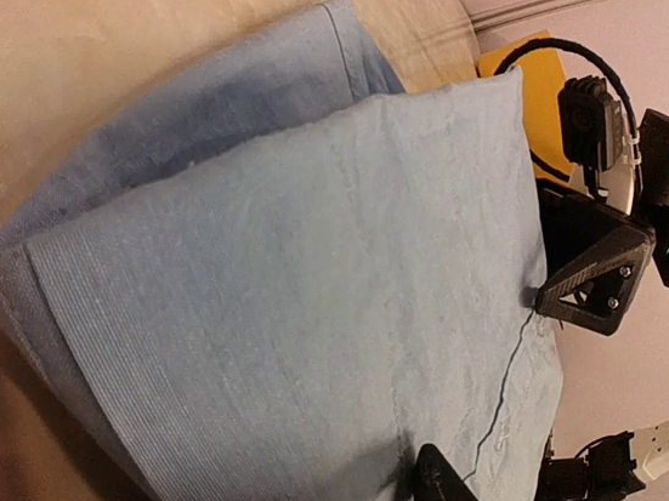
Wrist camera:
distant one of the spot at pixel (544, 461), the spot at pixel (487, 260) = spot at pixel (544, 461)
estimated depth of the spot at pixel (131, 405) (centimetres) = 6
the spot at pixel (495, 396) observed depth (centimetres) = 18
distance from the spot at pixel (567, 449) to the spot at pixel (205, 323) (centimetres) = 84
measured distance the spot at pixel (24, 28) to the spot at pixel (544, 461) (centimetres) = 67
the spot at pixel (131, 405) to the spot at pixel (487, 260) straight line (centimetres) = 15
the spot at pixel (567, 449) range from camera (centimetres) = 67
